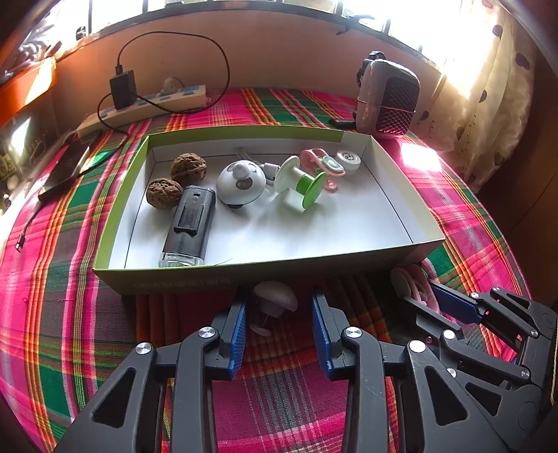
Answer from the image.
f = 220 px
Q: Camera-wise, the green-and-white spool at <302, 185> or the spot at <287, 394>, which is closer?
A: spot at <287, 394>
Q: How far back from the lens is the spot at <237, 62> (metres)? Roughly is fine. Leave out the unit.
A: 0.34
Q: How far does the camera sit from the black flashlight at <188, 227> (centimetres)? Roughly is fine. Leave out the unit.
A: 12
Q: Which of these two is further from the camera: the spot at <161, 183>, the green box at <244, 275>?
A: spot at <161, 183>
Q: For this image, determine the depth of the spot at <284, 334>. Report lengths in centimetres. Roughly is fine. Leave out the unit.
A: 12
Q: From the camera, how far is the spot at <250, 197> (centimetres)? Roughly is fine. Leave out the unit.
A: 16
